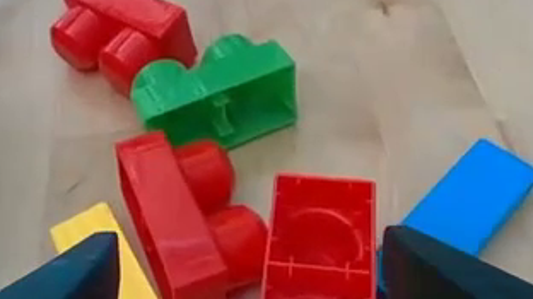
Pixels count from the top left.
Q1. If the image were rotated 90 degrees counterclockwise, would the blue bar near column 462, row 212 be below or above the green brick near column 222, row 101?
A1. above

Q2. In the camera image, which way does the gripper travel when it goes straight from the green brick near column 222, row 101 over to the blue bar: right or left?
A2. right

